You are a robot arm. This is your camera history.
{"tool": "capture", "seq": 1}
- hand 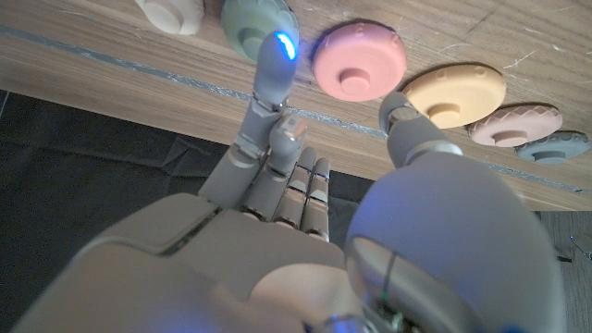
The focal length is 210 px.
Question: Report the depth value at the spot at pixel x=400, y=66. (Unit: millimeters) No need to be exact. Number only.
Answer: 170

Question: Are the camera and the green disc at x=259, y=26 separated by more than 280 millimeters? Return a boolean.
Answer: false

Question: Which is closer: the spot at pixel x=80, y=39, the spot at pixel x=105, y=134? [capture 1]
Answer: spot at pixel x=80, y=39

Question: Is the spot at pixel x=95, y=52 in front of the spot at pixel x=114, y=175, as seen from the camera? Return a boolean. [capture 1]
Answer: true

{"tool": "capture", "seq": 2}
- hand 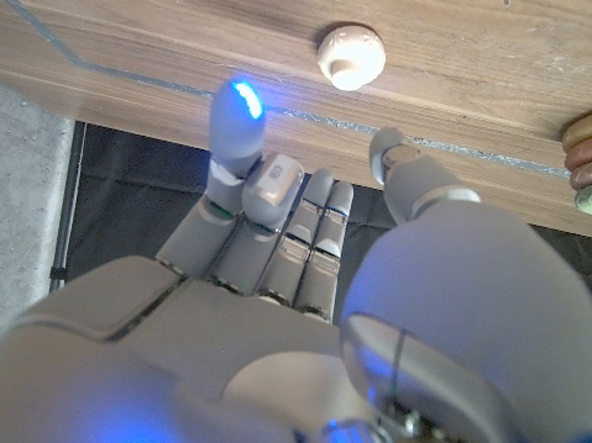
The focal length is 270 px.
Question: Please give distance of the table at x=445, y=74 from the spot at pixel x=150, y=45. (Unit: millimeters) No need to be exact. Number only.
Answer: 262

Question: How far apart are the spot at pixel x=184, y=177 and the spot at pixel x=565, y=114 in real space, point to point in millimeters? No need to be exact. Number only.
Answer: 600

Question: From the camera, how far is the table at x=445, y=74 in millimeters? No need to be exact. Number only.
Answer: 227

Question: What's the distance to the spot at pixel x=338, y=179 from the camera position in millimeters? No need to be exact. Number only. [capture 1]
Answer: 589

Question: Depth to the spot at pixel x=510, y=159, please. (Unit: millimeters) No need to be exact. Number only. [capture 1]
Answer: 332

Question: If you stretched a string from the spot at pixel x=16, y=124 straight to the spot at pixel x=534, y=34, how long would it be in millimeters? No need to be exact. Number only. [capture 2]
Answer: 711

